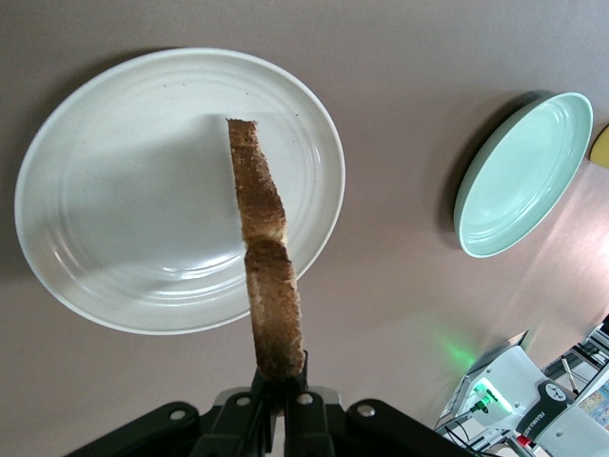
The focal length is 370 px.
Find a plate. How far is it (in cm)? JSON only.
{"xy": [127, 221], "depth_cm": 21.9}
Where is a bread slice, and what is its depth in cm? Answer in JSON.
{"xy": [271, 275], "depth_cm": 12.8}
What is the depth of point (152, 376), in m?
0.32
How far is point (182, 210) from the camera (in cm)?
23.4
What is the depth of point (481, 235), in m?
0.45
